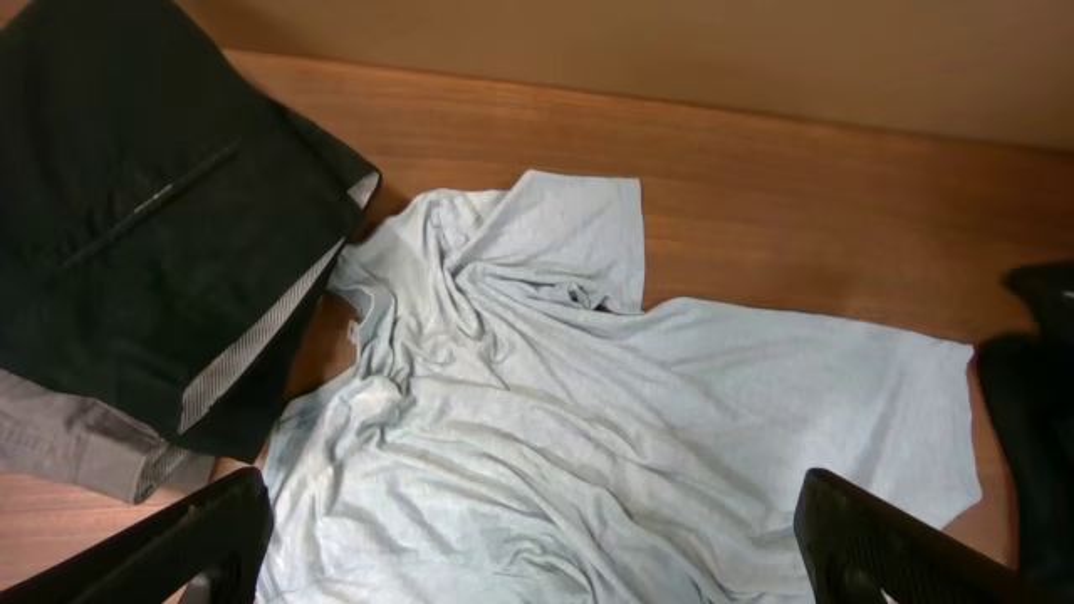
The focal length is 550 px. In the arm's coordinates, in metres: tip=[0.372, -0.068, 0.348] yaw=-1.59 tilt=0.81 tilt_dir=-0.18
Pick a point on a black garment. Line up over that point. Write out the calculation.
Black garment: at (177, 207)
Where the gripper would land: (456, 494)
Error right in the image ≈ -0.193 m
Error up in the image ≈ 0.172 m
Image right, in the arm's axes = (cos(yaw), sin(yaw)) = (cos(-1.59), sin(-1.59)) = (-0.019, -1.000)
Image up, in the arm's axes = (-sin(yaw), cos(yaw)) = (1.000, -0.019)
Move = error right * image right + error up * image up = -0.193 * (-0.019, -1.000) + 0.172 * (1.000, -0.019) = (0.176, 0.190) m
New position = tip + move = (0.372, -0.068) + (0.176, 0.190) = (0.548, 0.122) m
Length of the move = sqrt(0.176^2 + 0.190^2) = 0.259 m
Lined up before moving (within 0.02 m)? 0.259 >= 0.02, so no
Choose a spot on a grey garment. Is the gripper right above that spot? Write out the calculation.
Grey garment: at (561, 443)
Where the gripper would land: (456, 494)
Error right in the image ≈ 0.085 m
Error up in the image ≈ 0.042 m
Image right, in the arm's axes = (cos(yaw), sin(yaw)) = (cos(-1.59), sin(-1.59)) = (-0.019, -1.000)
Image up, in the arm's axes = (-sin(yaw), cos(yaw)) = (1.000, -0.019)
Move = error right * image right + error up * image up = 0.085 * (-0.019, -1.000) + 0.042 * (1.000, -0.019) = (0.040, -0.086) m
New position = tip + move = (0.372, -0.068) + (0.040, -0.086) = (0.412, -0.154) m
Length of the move = sqrt(0.040^2 + (-0.086)^2) = 0.095 m
Lined up (within 0.02 m)? 0.095 >= 0.02, so no
